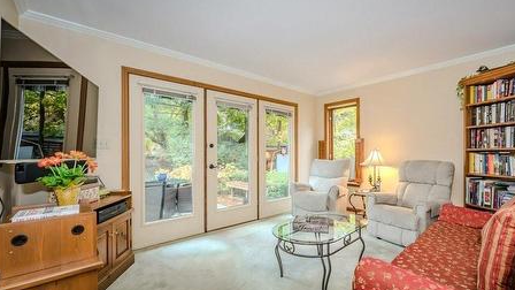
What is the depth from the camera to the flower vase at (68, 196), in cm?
142.0
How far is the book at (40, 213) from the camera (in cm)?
119.7
